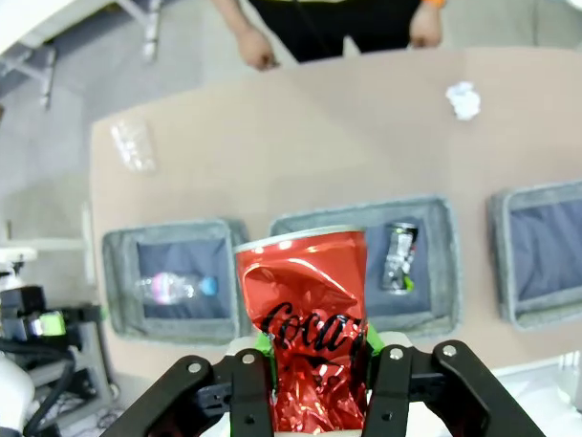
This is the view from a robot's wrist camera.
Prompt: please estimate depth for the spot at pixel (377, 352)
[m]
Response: 0.110 metres

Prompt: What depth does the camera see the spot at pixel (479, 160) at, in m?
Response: 0.544 metres

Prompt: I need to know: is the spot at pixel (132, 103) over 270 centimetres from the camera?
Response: nope

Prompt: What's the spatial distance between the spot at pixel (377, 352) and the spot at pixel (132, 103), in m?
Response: 2.001 metres

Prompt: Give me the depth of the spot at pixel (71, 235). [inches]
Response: 71.6 inches

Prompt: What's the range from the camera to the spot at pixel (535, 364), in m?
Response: 0.618 metres

